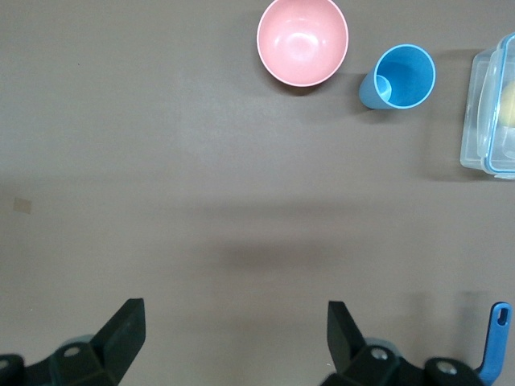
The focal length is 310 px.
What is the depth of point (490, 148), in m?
0.460
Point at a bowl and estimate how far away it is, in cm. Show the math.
Location: (302, 34)
Edge pixels: (257, 43), (348, 43)
Apparent span = 348 - 257 = 91 px
Real span ≈ 13.6 cm
Depth = focal length * real span / apparent span = 310 * 13.6 / 91 = 46.3 cm
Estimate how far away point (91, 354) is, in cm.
10.6
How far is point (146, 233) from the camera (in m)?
0.549
